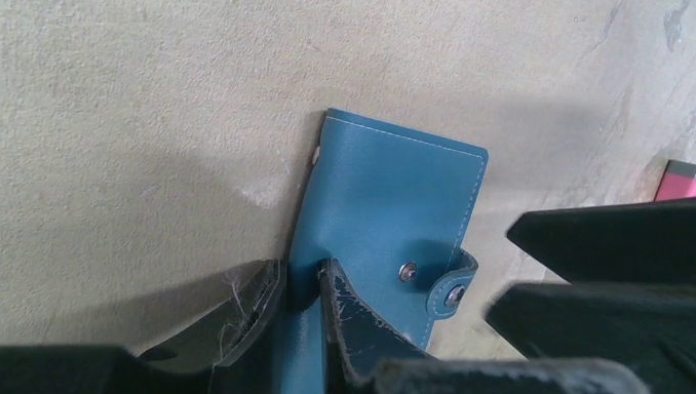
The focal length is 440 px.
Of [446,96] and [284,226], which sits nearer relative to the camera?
[284,226]

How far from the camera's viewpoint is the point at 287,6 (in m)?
0.125

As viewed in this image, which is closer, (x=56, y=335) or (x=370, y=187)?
(x=56, y=335)

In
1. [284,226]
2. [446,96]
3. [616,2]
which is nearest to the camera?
[284,226]

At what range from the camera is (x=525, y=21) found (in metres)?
0.193

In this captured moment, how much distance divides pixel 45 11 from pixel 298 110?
70mm

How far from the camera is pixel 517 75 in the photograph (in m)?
0.202

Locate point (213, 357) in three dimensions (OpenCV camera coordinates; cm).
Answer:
(-2.1, 2.5, 6.8)

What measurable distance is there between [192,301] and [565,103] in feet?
0.678

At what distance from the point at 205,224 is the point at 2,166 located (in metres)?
0.053

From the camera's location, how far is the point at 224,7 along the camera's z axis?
0.114 meters

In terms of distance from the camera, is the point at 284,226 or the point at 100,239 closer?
the point at 100,239

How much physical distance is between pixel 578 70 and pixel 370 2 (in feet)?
0.474

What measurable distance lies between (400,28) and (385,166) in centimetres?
4.9

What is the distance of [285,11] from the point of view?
0.125 m

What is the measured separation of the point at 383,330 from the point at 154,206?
74mm

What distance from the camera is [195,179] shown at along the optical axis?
4.90 inches

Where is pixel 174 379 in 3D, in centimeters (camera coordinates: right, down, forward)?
(-1.6, 1.7, 4.0)

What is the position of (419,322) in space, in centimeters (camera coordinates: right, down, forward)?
(2.9, 5.1, 18.1)

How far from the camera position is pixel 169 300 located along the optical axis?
131 millimetres

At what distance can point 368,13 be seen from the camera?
0.143 m

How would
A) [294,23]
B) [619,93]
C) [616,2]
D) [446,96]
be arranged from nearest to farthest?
[294,23] → [446,96] → [616,2] → [619,93]

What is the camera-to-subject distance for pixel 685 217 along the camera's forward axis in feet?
0.493
